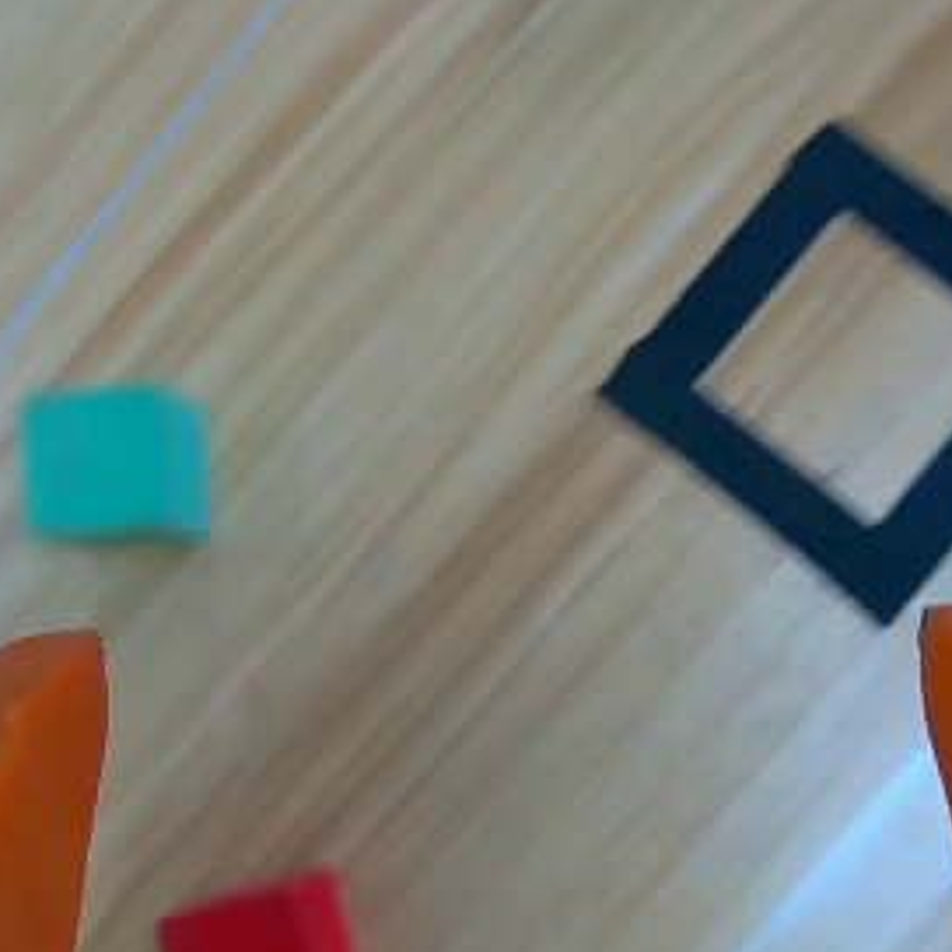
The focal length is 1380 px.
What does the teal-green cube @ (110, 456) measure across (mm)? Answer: roughly 52 mm
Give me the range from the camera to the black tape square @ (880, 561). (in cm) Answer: roughly 37.5 cm
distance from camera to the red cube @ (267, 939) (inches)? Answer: roughly 14.1 in
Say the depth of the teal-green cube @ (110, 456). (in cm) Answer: roughly 37.6 cm
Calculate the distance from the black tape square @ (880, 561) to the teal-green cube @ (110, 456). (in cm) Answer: roughly 21.2 cm
